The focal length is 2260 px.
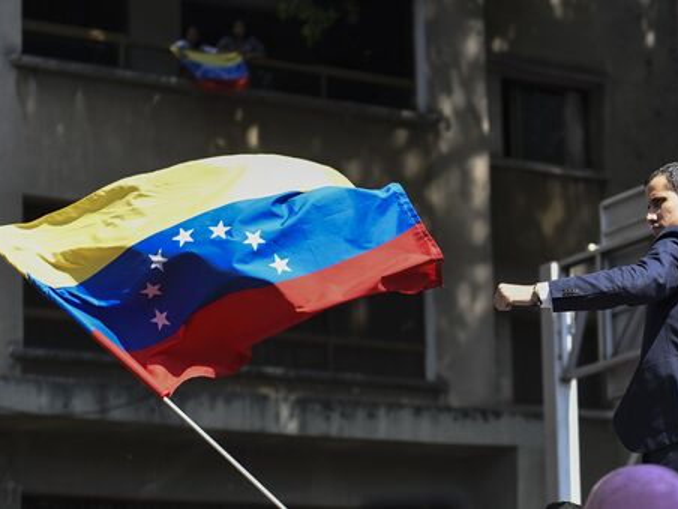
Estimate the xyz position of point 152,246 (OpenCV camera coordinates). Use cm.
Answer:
(-88, -4, 1065)

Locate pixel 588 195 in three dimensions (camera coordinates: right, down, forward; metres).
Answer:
(2.86, -0.67, 25.86)

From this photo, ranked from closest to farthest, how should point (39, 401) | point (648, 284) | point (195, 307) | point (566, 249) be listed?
point (648, 284) < point (195, 307) < point (39, 401) < point (566, 249)

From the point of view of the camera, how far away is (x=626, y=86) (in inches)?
1057

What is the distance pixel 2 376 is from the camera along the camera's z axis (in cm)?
2104

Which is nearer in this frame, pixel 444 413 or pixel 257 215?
pixel 257 215

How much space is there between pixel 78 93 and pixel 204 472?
4.02 meters

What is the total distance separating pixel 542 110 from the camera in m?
26.4

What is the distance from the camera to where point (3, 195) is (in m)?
21.6

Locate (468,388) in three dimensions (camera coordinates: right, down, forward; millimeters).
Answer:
(1379, 1419, 23970)

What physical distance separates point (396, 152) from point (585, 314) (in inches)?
178

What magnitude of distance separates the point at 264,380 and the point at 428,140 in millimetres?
3343

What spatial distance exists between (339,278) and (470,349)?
13.4 meters

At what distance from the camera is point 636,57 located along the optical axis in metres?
26.9

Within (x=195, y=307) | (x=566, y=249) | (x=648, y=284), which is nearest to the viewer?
(x=648, y=284)

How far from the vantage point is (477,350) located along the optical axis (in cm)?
2403

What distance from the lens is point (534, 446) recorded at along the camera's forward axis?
23.7m

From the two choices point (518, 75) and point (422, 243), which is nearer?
point (422, 243)

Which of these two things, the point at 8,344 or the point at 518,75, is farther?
the point at 518,75

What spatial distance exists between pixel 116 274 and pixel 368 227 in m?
1.22

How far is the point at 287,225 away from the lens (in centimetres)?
1090

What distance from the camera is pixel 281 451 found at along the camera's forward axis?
23118mm

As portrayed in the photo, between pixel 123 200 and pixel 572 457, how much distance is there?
7.84 m
